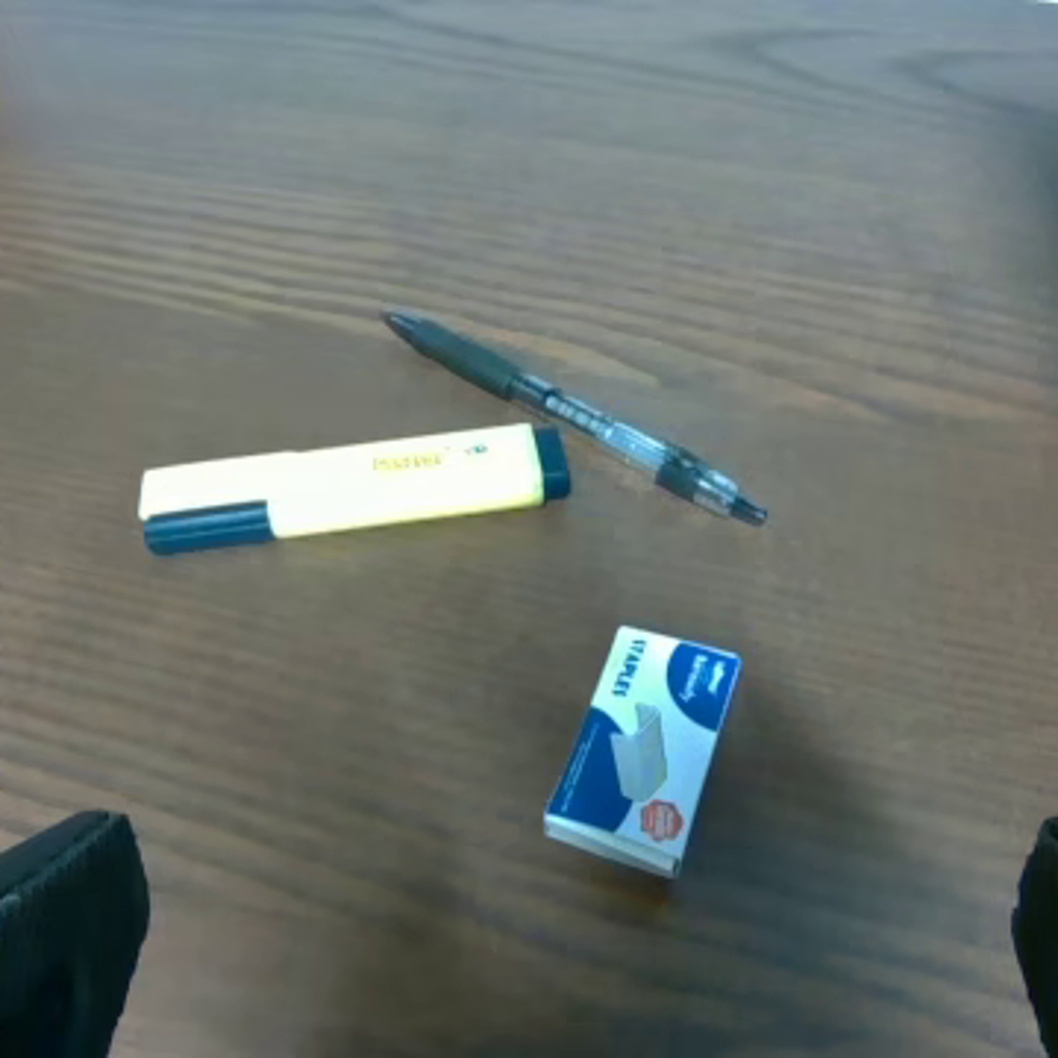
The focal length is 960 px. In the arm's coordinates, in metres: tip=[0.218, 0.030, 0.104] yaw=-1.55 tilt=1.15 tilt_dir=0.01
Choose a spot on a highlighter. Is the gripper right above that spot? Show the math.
Highlighter: pixel (283, 495)
Spot straight below the gripper: below the image
Offset right in the image ≈ -0.075 m
Offset up in the image ≈ 0.137 m
Image right, in the arm's axes = (cos(yaw), sin(yaw)) = (cos(-1.55), sin(-1.55)) = (0.021, -1.000)
Image up, in the arm's axes = (-sin(yaw), cos(yaw)) = (1.000, 0.021)
Move = offset right × image right + offset up × image up = -0.075 × (0.021, -1.000) + 0.137 × (1.000, 0.021) = (0.135, 0.078) m
Target = tip + move = (0.218, 0.030) + (0.135, 0.078) = (0.353, 0.108) m
Distance to move = √(0.135² + 0.078²) = 0.156 m
Lined up (within 0.02 m)? 0.156 ≥ 0.02, so no
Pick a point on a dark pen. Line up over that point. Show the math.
Dark pen: pixel (680, 471)
Spot straight below the gripper: below the image
Offset right in the image ≈ 0.034 m
Offset up in the image ≈ 0.156 m
Image right, in the arm's axes = (cos(yaw), sin(yaw)) = (cos(-1.55), sin(-1.55)) = (0.021, -1.000)
Image up, in the arm's axes = (-sin(yaw), cos(yaw)) = (1.000, 0.021)
Move = offset right × image right + offset up × image up = 0.034 × (0.021, -1.000) + 0.156 × (1.000, 0.021) = (0.157, -0.031) m
Target = tip + move = (0.218, 0.030) + (0.157, -0.031) = (0.375, -0.001) m
Distance to move = √(0.157² + (-0.031)²) = 0.160 m
Lined up to begin with (within 0.02 m)? 0.160 ≥ 0.02, so no
